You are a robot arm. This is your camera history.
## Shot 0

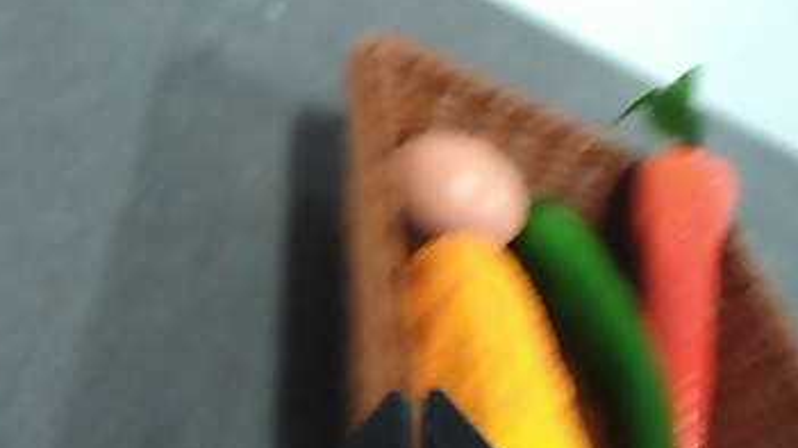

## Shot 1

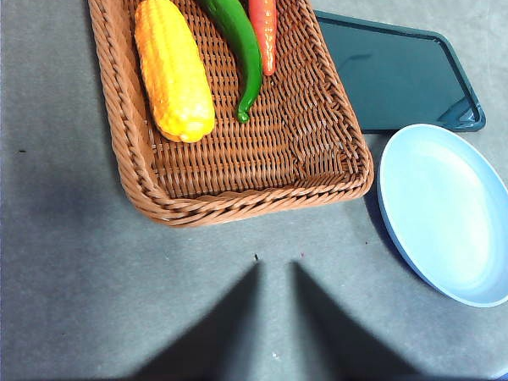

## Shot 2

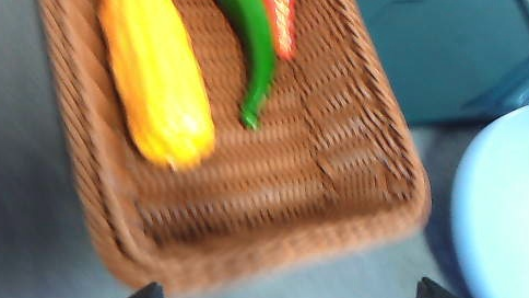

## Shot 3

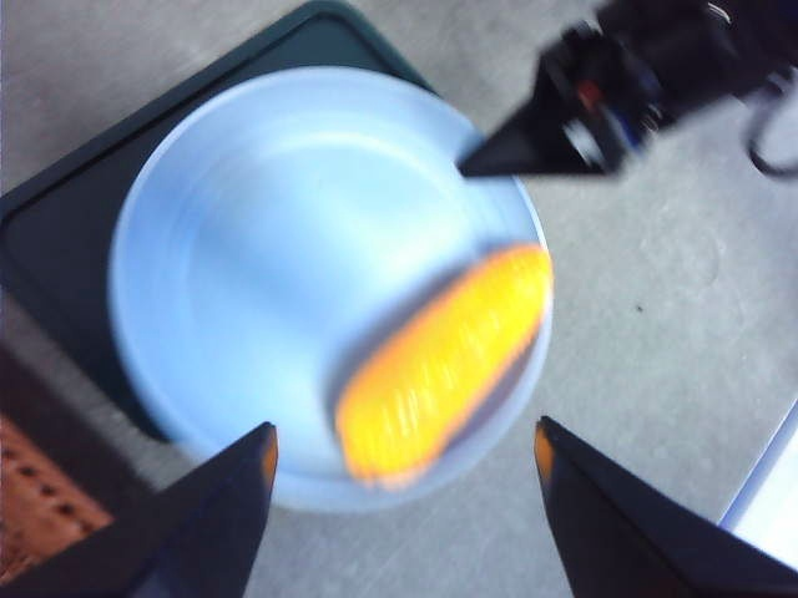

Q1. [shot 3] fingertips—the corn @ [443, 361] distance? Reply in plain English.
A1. roughly 14.5cm

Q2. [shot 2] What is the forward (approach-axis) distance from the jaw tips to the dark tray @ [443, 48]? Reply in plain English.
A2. Roughly 37.5cm ahead of the tips.

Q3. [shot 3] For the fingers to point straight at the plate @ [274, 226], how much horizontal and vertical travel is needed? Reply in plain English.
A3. You'd go 7.1cm to the left and 0.3cm up.

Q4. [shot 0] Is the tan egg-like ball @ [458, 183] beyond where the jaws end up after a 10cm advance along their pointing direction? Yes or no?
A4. Yes.

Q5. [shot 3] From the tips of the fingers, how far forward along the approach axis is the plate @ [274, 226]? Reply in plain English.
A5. 18.7cm ahead.

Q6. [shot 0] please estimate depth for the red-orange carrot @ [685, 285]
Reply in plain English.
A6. Its depth is about 41.3cm.

